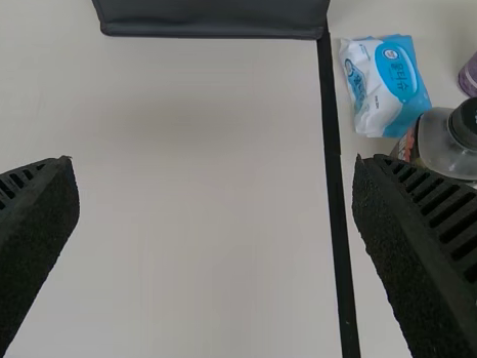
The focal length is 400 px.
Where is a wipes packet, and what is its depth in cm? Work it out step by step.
Position in the image: (388, 90)
Endpoints: (350, 92), (420, 77)
Apparent span = √((420 − 350)² + (92 − 77)²) = 72 px
True span ≈ 8.1 cm
Depth = focal length × true span ÷ apparent span = 400 × 8.1 ÷ 72 = 45.0 cm
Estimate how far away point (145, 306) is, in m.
0.397
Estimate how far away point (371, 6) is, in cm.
57.0
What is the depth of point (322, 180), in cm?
45.7
